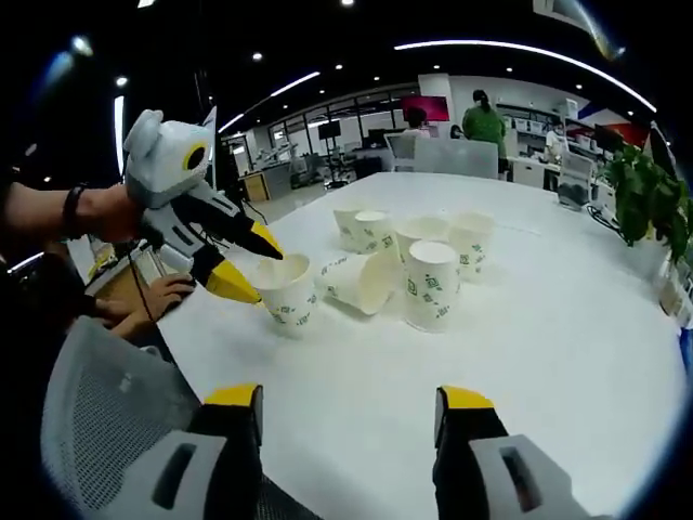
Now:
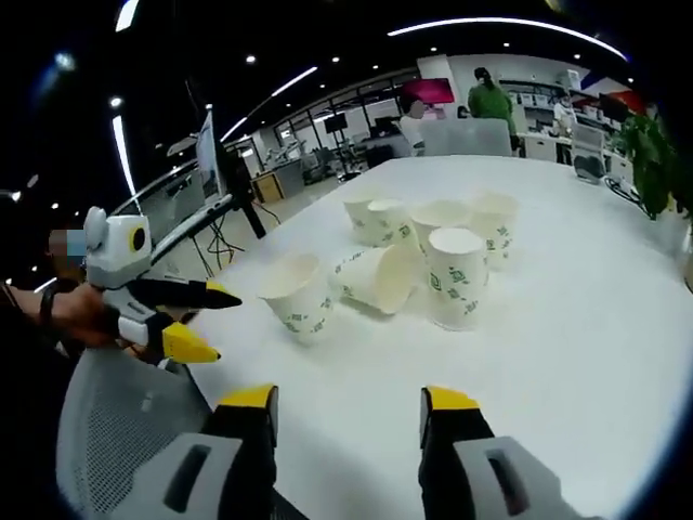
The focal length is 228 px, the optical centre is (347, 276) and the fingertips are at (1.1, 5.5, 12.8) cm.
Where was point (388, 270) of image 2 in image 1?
[370, 275]
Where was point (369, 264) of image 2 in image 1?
[353, 268]
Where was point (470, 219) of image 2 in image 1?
[448, 235]
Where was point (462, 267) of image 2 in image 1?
[437, 275]
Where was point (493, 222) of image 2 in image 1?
[469, 239]
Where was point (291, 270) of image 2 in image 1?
[282, 266]
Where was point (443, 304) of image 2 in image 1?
[417, 308]
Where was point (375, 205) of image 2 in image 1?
[362, 215]
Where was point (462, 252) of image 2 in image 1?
[438, 262]
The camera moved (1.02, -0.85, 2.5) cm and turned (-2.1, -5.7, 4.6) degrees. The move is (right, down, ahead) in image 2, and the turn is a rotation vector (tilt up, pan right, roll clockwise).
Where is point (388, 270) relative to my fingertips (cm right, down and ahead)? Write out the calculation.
In image 1: (370, 275)
Lens distortion: small
With the camera's turn undone = (370, 275) rotated by (2.1, 5.7, -4.6) degrees = (393, 264)
Shift in y = 264 − 270 = -6 px, too small to triangulate
Depth ≈ 23.7 cm
Right of the camera = (x − centre x) × depth ÷ focal length = (388 − 347) × 23.7 ÷ 228 = 4.3 cm
Down from the camera = (y − centre y) × depth ÷ focal length = (270 − 276) × 23.7 ÷ 228 = -0.6 cm
From the fingertips = (right, down, depth) − fingertips = (4.3, -0.6, 23.7) − (1.1, 5.5, 12.8) = (3.2, -6.1, 10.9) cm
Would closing now pinch that exact spot? no
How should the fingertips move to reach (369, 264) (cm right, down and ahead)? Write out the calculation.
In image 1: (353, 268)
Lens distortion: small
With the camera's turn undone = (353, 268) rotated by (2.1, 5.7, -4.6) degrees = (375, 258)
Shift in x = 375 − 369 = 6 px, too small to triangulate
Depth ≈ 23.4 cm
Right of the camera = (x − centre x) × depth ÷ focal length = (369 − 347) × 23.4 ÷ 228 = 2.3 cm
Down from the camera = (y − centre y) × depth ÷ focal length = (264 − 276) × 23.4 ÷ 228 = -1.2 cm
From the fingertips = (right, down, depth) − fingertips = (2.3, -1.2, 23.4) − (1.1, 5.5, 12.8) = (1.2, -6.7, 10.6) cm
Would closing now pinch that exact spot? no
